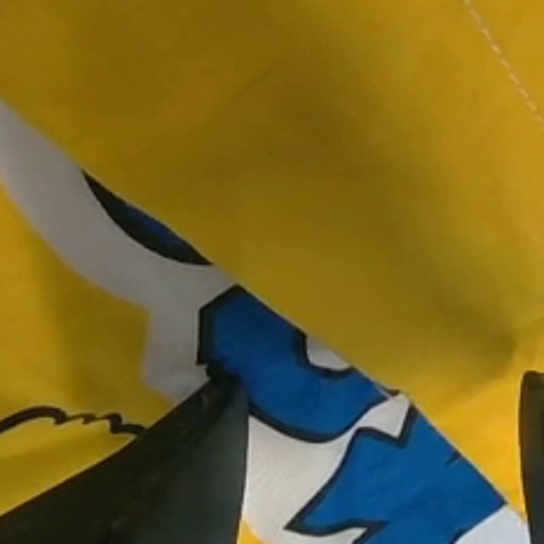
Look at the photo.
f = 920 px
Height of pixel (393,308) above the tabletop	0.0 cm
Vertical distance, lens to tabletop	9.8 cm
